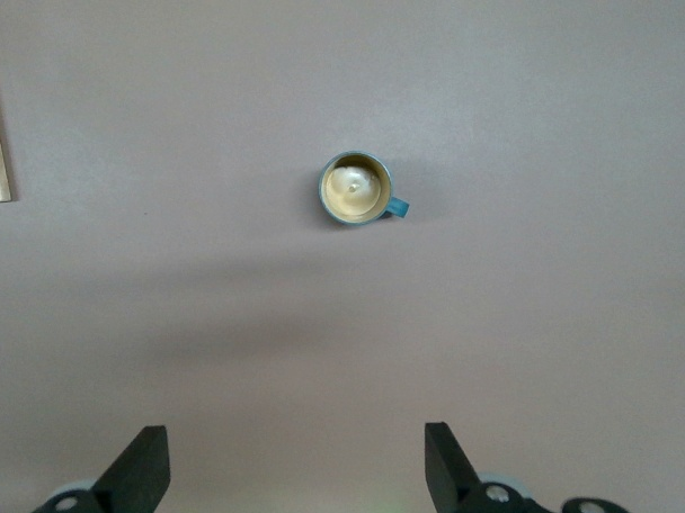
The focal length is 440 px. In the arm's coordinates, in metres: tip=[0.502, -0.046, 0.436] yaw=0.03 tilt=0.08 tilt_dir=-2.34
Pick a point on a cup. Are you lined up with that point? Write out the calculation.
Cup: at (355, 180)
Where the gripper would land: (335, 259)
Offset right in the image ≈ 0.027 m
Offset up in the image ≈ 0.105 m
Image right, in the arm's axes = (cos(yaw), sin(yaw)) = (cos(0.03), sin(0.03)) = (1.000, 0.030)
Image up, in the arm's axes = (-sin(yaw), cos(yaw)) = (-0.030, 1.000)
Move = offset right · image right + offset up · image up = 0.027 · (1.000, 0.030) + 0.105 · (-0.030, 1.000) = (0.024, 0.106) m
Goal = tip + move = (0.502, -0.046) + (0.024, 0.106) = (0.526, 0.060) m
Length of the move = √(0.024² + 0.106²) = 0.109 m
Lined up (within 0.02 m)? 0.109 ≥ 0.02, so no
